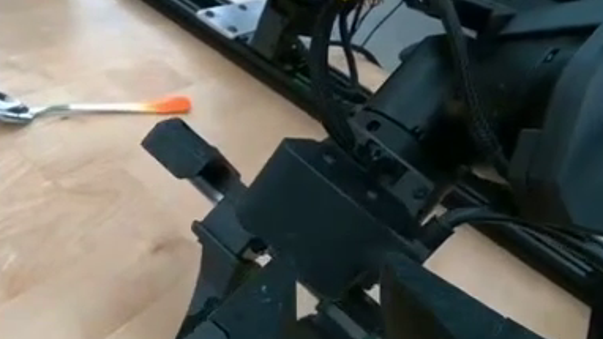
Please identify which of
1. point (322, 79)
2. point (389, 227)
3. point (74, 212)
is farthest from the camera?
point (74, 212)

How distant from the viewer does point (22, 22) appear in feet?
1.42

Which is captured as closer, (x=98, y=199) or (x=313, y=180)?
(x=313, y=180)

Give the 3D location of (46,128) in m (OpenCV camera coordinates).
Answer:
(-0.175, -0.028, 0.346)

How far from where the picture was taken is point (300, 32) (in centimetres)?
48.4

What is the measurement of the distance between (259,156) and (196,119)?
2.39 inches

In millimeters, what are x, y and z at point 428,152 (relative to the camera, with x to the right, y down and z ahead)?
(49, -7, 200)

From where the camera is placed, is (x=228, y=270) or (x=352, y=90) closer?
(x=228, y=270)

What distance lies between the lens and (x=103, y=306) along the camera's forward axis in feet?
0.85

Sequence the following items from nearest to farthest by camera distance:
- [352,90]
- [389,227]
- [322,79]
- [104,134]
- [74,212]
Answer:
[389,227] < [322,79] < [74,212] < [104,134] < [352,90]

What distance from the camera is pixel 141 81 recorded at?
1.404 ft

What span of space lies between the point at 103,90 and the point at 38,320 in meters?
0.21

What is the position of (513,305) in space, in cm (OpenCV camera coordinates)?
(15.7, 10.1, 37.7)

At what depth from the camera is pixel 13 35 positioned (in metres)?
0.41

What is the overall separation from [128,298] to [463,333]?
0.769 ft

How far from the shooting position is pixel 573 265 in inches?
16.10

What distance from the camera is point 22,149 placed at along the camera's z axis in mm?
323

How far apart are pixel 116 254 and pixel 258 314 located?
235 millimetres

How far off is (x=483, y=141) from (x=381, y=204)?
4.0 cm

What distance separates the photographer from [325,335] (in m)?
0.19

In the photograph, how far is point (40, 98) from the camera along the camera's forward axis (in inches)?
14.44

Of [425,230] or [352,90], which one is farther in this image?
[352,90]

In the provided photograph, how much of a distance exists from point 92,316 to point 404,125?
7.12 inches
